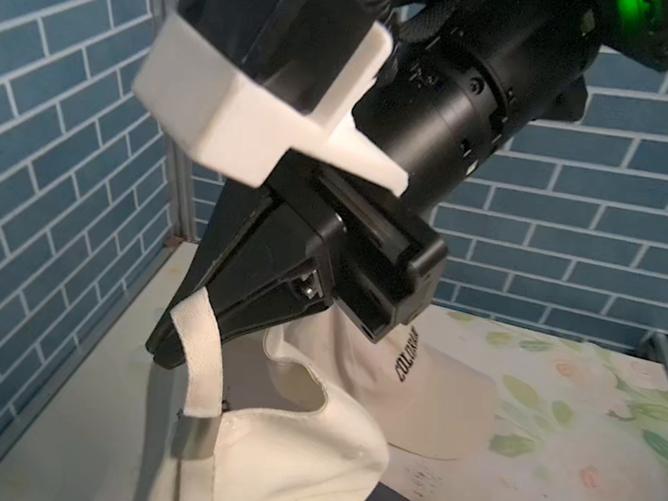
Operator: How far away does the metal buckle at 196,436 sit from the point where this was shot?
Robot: Roughly 16.7 centimetres
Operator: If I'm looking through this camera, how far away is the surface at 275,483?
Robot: Roughly 20.9 centimetres
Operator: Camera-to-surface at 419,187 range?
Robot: Roughly 18.6 centimetres
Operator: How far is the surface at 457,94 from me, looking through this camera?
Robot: Roughly 18.5 centimetres
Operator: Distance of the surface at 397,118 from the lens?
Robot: Roughly 17.8 centimetres
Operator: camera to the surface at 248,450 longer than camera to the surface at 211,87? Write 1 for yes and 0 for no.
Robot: 1
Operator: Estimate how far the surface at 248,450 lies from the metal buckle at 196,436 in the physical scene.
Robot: Roughly 3.7 centimetres
